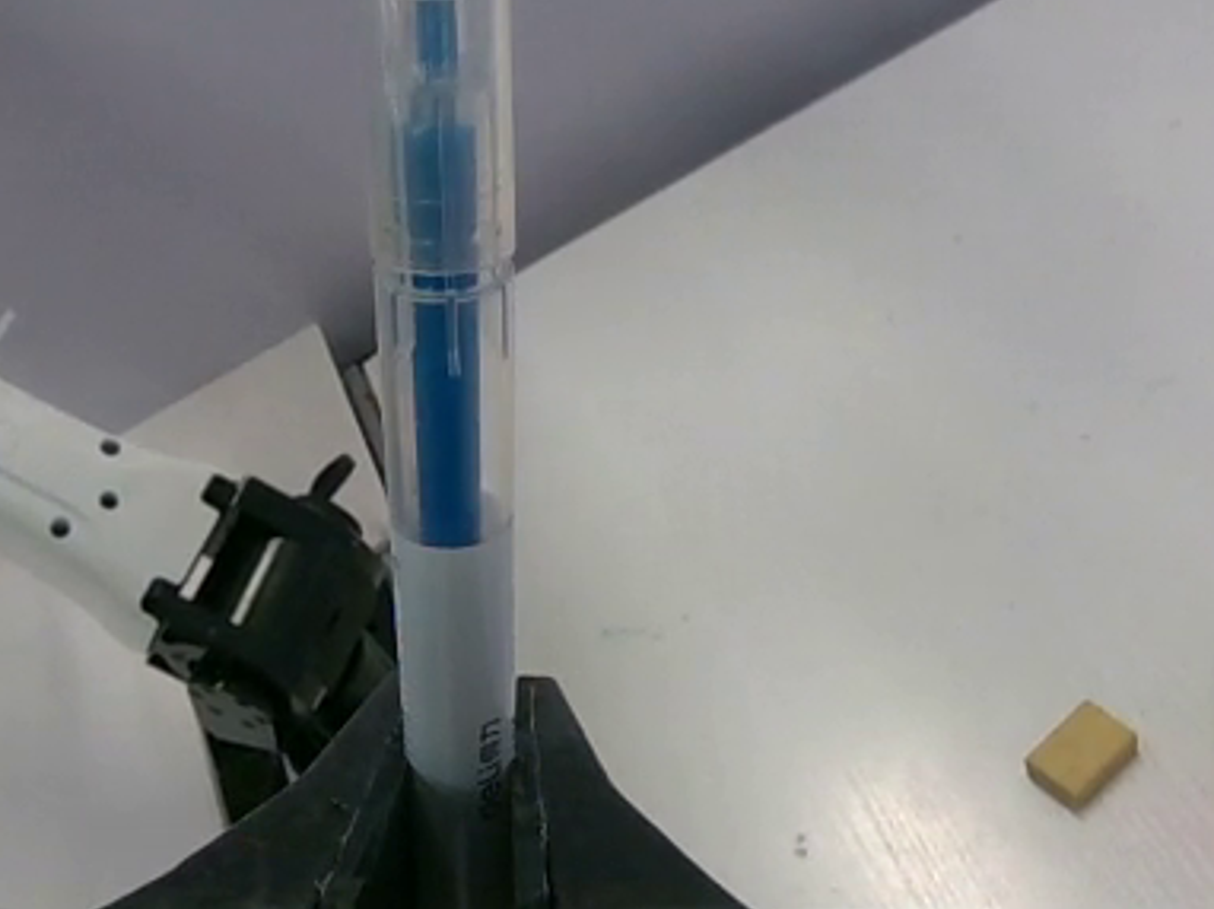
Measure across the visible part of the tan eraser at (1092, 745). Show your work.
True span ≈ 3.6 cm
Endpoints: (1046, 792), (1118, 720)
Apparent span = √((1118 - 1046)² + (792 - 720)²) = 102 px
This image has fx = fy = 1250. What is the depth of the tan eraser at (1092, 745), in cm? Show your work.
Distance = focal length × true span / apparent span = 1250 × 3.6 / 102 = 44.1 cm
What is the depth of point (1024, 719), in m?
0.460
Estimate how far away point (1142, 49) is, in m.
0.636
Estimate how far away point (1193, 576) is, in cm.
46.6
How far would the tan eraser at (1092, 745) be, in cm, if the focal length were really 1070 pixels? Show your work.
Distance = focal length × true span / apparent span = 1070 × 3.6 / 102 = 37.8 cm
